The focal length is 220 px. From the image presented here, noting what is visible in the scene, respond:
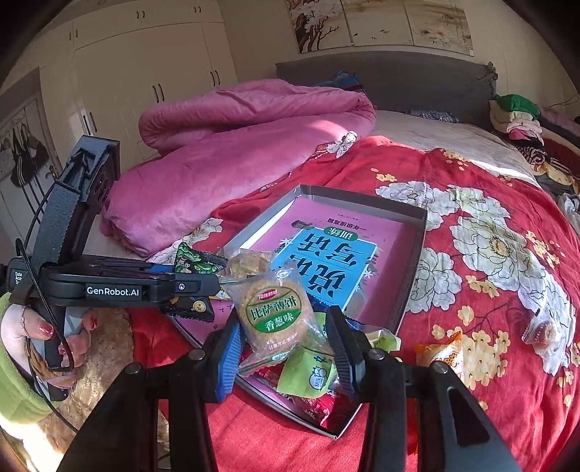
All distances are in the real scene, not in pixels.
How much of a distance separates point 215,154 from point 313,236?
0.328m

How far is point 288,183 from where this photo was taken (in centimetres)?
43.7

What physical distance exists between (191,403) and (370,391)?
60mm

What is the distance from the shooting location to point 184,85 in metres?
1.705

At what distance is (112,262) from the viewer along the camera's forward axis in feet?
0.510

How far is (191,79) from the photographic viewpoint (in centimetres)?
173.6

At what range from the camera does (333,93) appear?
28.41 inches

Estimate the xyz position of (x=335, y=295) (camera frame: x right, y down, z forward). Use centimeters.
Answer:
(5.1, 4.5, 23.4)

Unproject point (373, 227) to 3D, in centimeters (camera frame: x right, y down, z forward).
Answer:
(12.4, -3.9, 30.4)

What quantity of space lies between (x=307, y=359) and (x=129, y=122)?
7.778 ft

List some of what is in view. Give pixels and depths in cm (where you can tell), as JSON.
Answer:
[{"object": "green label", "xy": [276, 316], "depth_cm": 9.5}, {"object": "red floral bedspread", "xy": [489, 254]}, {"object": "small clear packet", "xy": [544, 329]}, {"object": "orange packet", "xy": [439, 356]}]

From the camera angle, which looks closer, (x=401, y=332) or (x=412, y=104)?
(x=401, y=332)

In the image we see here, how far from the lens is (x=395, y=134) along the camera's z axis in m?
0.771

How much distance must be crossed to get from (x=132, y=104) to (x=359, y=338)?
8.074ft

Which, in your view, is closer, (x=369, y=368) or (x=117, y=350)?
(x=369, y=368)

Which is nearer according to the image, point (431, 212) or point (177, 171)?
point (431, 212)

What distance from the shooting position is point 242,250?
312 mm

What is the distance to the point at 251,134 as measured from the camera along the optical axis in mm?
575
